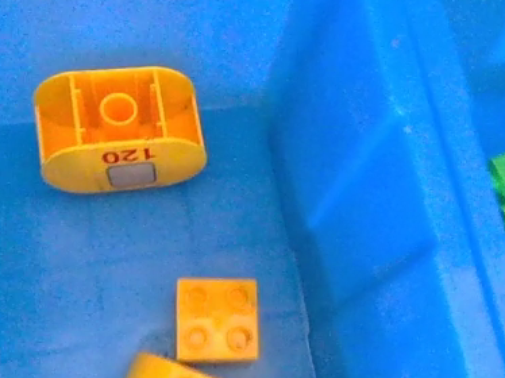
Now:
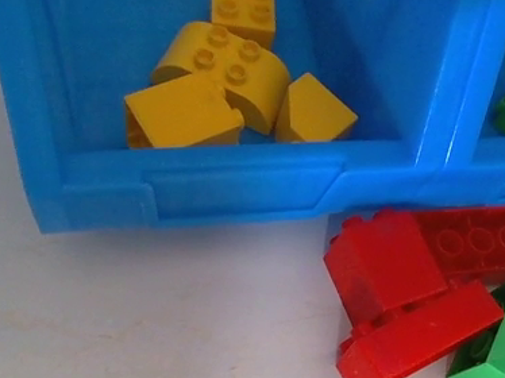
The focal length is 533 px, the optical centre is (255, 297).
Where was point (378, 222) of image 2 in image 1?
out of view
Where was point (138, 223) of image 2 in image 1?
out of view
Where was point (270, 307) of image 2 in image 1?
out of view
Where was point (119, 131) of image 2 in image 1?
out of view
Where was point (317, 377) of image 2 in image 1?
out of view
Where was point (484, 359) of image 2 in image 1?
out of view
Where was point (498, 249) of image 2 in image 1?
out of view
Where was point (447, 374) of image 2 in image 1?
out of view
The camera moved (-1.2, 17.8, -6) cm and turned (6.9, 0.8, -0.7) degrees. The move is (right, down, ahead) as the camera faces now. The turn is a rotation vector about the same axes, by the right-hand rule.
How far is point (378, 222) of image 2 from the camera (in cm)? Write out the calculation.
Match in image 1: out of view, so can't triangulate
Estimated depth ≈ 22.1 cm
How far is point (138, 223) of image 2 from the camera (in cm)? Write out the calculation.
Match in image 1: out of view, so can't triangulate
Estimated depth ≈ 20.2 cm
